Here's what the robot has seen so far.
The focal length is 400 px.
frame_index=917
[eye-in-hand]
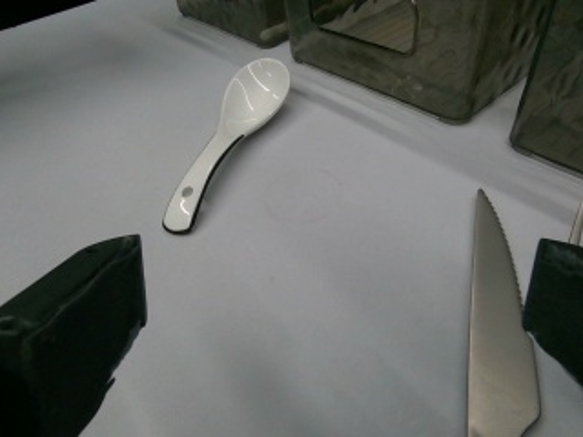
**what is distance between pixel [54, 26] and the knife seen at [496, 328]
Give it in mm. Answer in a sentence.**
Pixel [54, 26] and the knife seen at [496, 328] are 527 mm apart.

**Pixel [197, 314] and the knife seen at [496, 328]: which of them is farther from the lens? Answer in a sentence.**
Of the pair pixel [197, 314] and the knife seen at [496, 328], the one farther out is pixel [197, 314].

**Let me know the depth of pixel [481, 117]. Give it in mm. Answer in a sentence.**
The picture puts pixel [481, 117] at a depth of 221 mm.

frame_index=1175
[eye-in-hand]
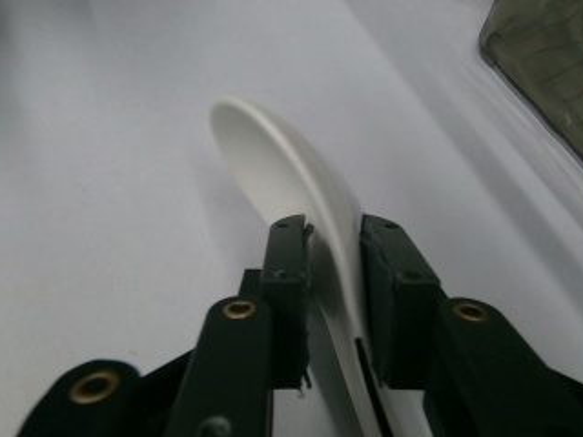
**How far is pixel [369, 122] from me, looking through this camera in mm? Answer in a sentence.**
The camera sees pixel [369, 122] at a depth of 135 mm.

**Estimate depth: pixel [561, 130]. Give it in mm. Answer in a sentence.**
In camera coordinates, pixel [561, 130] has a depth of 125 mm.

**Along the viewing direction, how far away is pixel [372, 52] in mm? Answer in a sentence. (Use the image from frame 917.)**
Pixel [372, 52] appears at a camera distance of 235 mm.

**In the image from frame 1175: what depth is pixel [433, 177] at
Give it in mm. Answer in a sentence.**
Pixel [433, 177] appears at a camera distance of 125 mm.

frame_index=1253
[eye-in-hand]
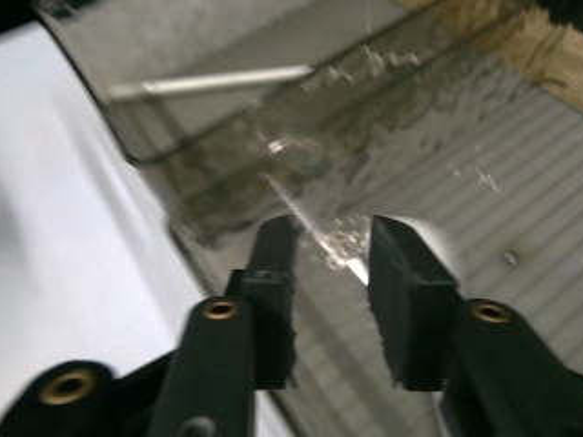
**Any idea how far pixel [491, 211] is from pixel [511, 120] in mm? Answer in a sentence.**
The distance of pixel [491, 211] from pixel [511, 120] is about 71 mm.

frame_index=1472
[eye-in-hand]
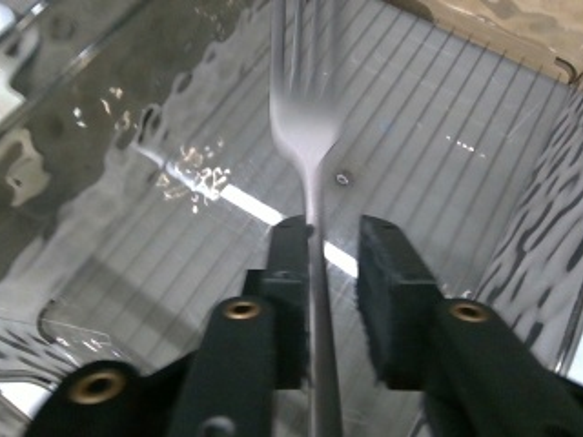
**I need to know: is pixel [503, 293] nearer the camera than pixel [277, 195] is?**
yes

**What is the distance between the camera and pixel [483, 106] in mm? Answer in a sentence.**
Pixel [483, 106] lies at roughly 202 mm from the camera.

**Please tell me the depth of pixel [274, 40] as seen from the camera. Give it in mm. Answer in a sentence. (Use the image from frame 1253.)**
Pixel [274, 40] is at a depth of 310 mm.

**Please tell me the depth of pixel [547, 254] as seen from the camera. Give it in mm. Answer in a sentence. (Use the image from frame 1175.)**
In camera coordinates, pixel [547, 254] has a depth of 112 mm.

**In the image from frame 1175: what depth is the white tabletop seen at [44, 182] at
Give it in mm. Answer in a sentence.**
The scene depth at the white tabletop seen at [44, 182] is 132 mm.

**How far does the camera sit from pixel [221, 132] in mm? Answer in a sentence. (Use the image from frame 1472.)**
The camera sees pixel [221, 132] at a depth of 194 mm.

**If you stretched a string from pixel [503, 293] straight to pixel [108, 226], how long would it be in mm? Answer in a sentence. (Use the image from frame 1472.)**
A string stretched from pixel [503, 293] to pixel [108, 226] would measure 164 mm.

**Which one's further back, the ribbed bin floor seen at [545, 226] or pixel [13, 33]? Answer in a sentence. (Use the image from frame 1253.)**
For the ribbed bin floor seen at [545, 226] versus pixel [13, 33], the deeper object is pixel [13, 33].

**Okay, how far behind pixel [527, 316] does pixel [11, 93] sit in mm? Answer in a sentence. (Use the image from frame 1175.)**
The distance from the camera to pixel [11, 93] minus the distance to pixel [527, 316] comes out to 45 mm.

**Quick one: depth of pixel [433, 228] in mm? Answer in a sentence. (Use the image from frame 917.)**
Measured from the camera, pixel [433, 228] is 173 mm away.

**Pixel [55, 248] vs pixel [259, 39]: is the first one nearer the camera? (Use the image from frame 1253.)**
yes

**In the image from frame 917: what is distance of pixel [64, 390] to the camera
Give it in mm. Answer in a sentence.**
Seen from the camera, pixel [64, 390] lies at a depth of 62 mm.

